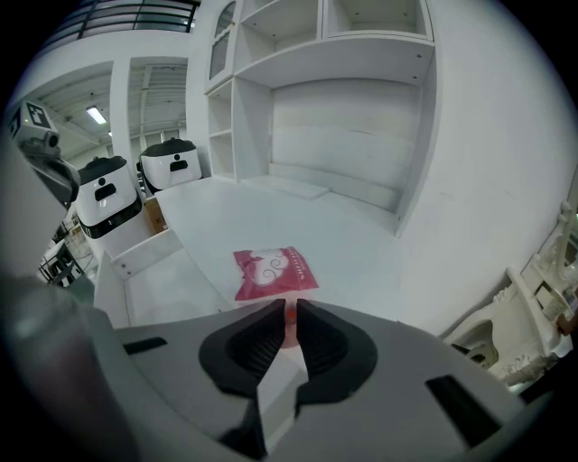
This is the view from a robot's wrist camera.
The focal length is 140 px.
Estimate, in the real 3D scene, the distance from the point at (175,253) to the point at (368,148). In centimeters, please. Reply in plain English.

Close to 81.0 cm.

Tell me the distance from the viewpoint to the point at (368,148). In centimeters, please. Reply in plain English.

Close to 44.3 cm.

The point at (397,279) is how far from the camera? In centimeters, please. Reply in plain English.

About 20.4 cm.

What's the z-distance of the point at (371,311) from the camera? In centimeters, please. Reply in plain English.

The depth is 15.7 cm.

